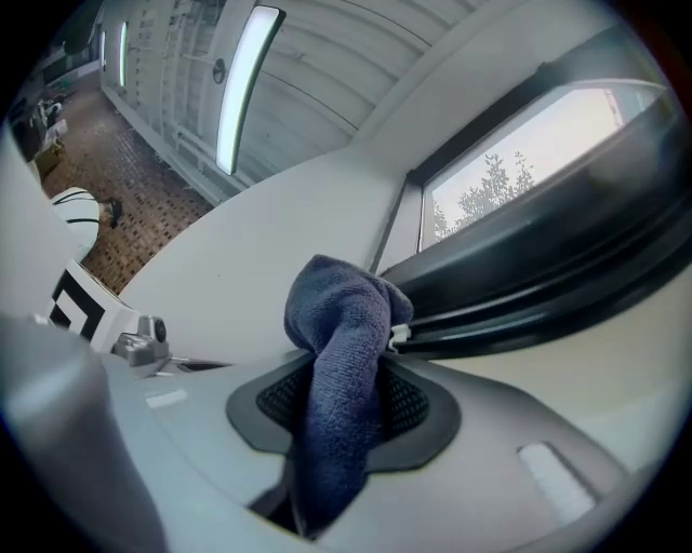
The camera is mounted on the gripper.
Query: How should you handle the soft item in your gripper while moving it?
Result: Keep a steady grip on it and move slowly so its loose end doesn't snag on anything.
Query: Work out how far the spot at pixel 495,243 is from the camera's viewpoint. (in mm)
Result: 94 mm or so.
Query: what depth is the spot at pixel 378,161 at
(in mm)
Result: The camera is 670 mm from the spot at pixel 378,161.
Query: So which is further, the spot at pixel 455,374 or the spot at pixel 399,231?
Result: The more distant is the spot at pixel 399,231.
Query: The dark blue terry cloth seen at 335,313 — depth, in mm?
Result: 95 mm, roughly.
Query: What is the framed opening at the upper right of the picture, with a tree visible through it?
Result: A window
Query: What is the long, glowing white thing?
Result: A ceiling light
